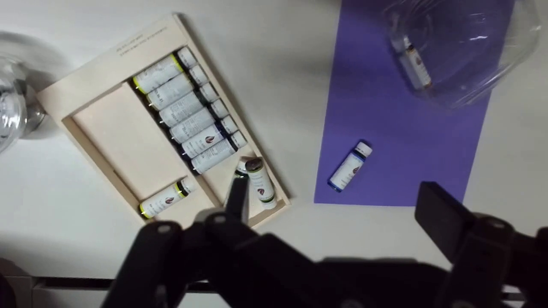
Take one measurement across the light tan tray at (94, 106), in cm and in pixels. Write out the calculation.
Physical size ≈ 18.3 cm
Edge pixels: (97, 170), (223, 90)
Size in pixels = √((223 - 97)² + (170 - 90)²) = 149 px
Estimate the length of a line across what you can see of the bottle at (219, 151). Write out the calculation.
Physical size ≈ 7.9 cm
Edge pixels: (191, 169), (243, 137)
Size in pixels = √((243 - 191)² + (169 - 137)²) = 61 px
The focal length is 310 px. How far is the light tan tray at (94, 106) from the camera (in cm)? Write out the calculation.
Distance from the camera = focal length · physical size / size in pixels = 310 · 18.3 / 149 = 38.1 cm
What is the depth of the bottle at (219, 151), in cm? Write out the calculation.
Distance from the camera = focal length · physical size / size in pixels = 310 · 7.9 / 61 = 40.1 cm
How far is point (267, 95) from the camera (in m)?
0.42
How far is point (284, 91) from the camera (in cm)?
42.7
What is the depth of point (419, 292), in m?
0.08
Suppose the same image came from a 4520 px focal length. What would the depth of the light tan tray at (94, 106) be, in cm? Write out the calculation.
Distance from the camera = focal length · physical size / size in pixels = 4520 · 18.3 / 149 = 555.1 cm
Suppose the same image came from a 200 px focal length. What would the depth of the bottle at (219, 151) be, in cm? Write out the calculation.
Distance from the camera = focal length · physical size / size in pixels = 200 · 7.9 / 61 = 25.9 cm
